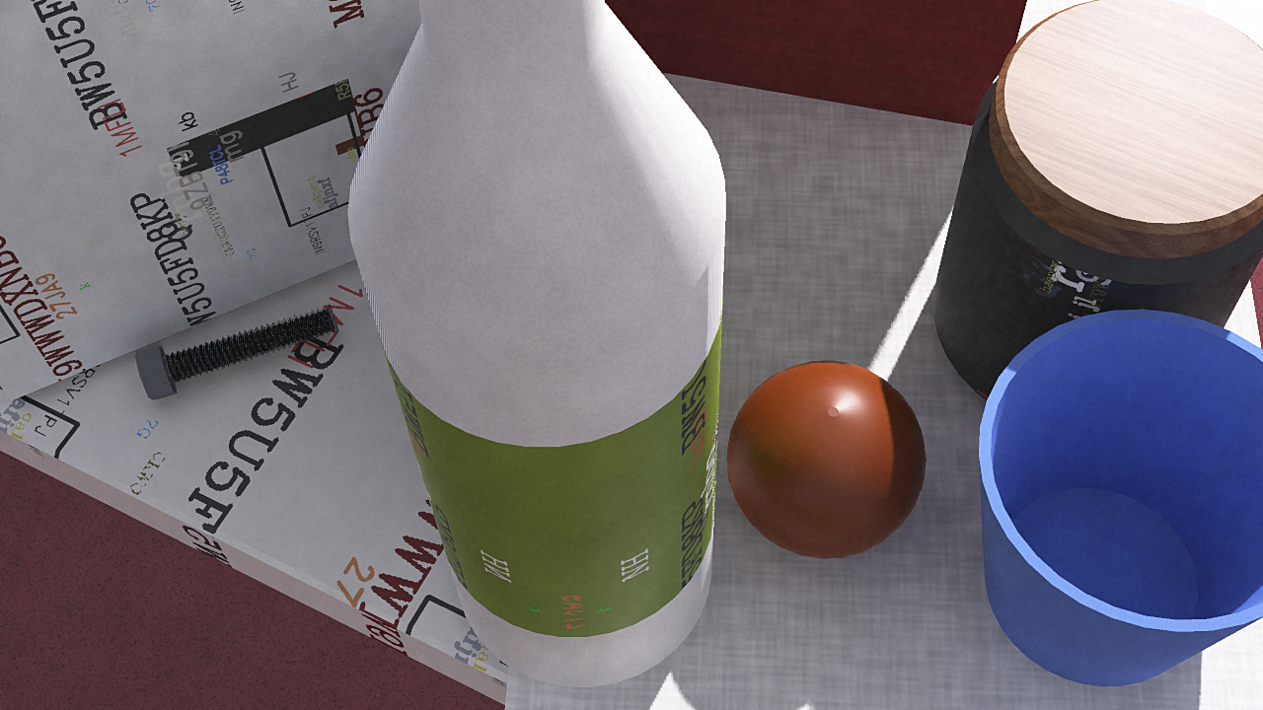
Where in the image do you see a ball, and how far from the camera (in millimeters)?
(826, 460), 452 millimeters

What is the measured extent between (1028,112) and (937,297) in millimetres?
94

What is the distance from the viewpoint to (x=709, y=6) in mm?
555

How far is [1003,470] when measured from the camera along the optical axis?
0.46m

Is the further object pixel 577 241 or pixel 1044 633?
pixel 1044 633

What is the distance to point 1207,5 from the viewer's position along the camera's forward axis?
60.3cm

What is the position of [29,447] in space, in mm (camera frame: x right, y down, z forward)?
(-191, 29, 530)

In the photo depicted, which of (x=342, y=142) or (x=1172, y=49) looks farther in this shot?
(x=342, y=142)

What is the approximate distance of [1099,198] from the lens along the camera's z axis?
42.5 centimetres

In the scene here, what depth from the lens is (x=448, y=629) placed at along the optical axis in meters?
0.49

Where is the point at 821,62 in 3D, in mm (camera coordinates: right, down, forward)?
(64, -99, 565)

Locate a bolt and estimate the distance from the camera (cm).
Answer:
(219, 353), 52.7 cm

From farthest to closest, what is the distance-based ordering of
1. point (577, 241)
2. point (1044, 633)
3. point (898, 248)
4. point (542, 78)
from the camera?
point (898, 248)
point (1044, 633)
point (577, 241)
point (542, 78)

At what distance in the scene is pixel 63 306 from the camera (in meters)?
0.50

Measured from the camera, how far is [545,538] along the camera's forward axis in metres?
0.39

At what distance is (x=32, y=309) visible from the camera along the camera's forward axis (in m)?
0.50

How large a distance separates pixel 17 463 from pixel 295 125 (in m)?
1.13

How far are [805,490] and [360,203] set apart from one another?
0.18 m

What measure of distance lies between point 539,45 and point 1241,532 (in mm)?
280
